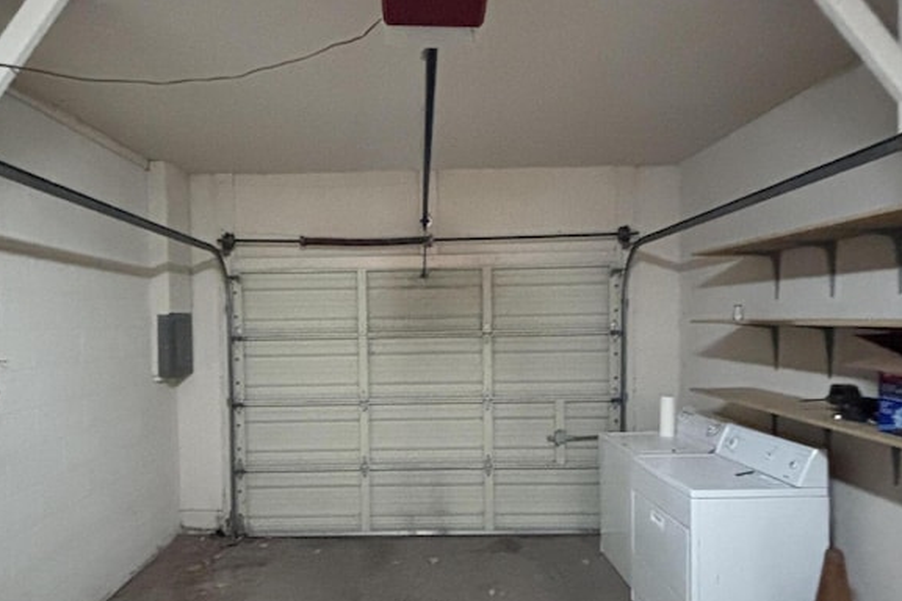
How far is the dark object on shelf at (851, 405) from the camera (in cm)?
220.3
